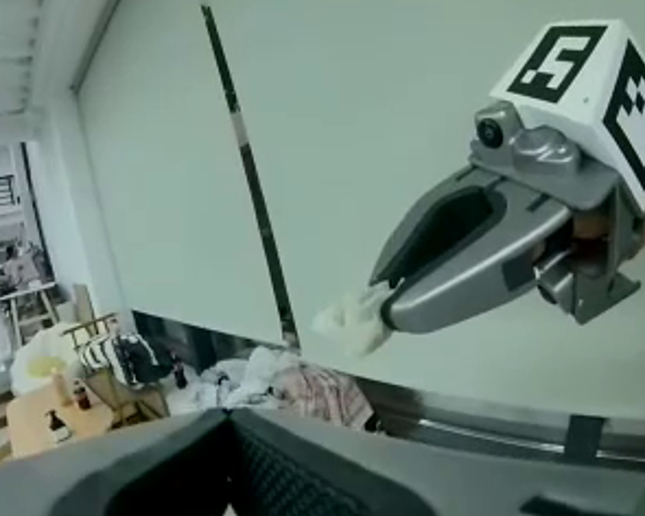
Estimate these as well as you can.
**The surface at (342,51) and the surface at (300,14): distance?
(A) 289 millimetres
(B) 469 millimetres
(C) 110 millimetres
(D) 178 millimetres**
D

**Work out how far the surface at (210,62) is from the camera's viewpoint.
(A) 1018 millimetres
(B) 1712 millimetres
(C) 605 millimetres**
A

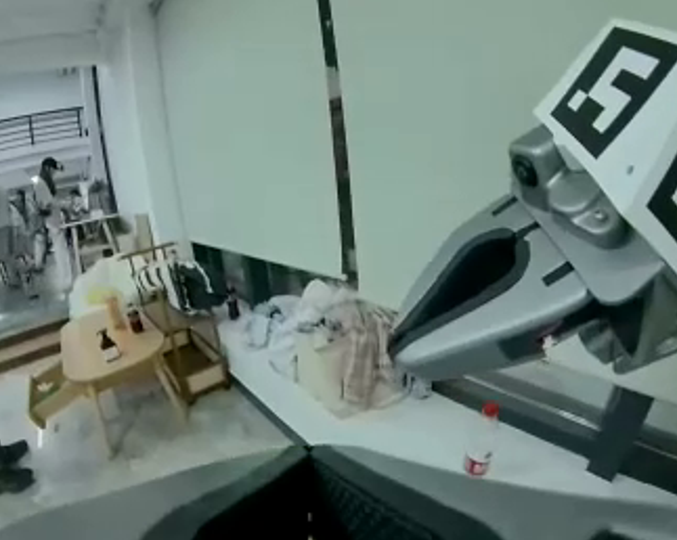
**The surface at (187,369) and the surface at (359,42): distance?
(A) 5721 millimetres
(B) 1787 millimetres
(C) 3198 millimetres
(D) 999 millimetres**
B

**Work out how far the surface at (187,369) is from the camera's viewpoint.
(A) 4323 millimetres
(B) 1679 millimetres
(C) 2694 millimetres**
B

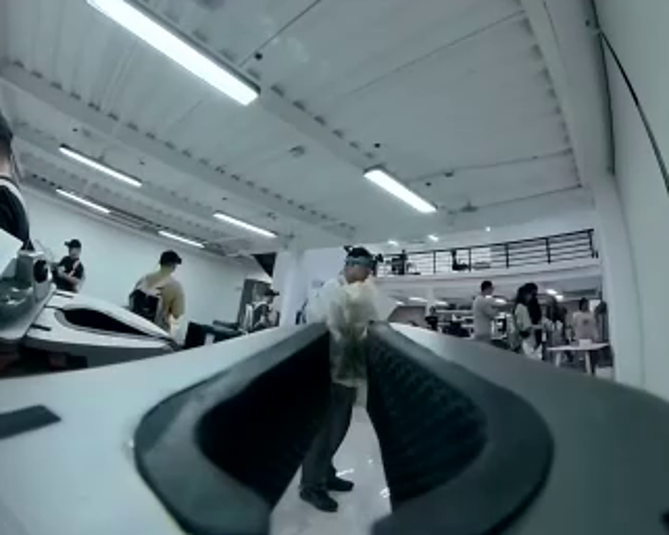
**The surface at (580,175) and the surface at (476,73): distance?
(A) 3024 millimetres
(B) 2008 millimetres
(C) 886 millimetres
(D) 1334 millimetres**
B

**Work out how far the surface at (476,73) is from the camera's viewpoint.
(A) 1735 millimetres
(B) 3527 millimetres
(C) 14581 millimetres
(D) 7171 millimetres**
A

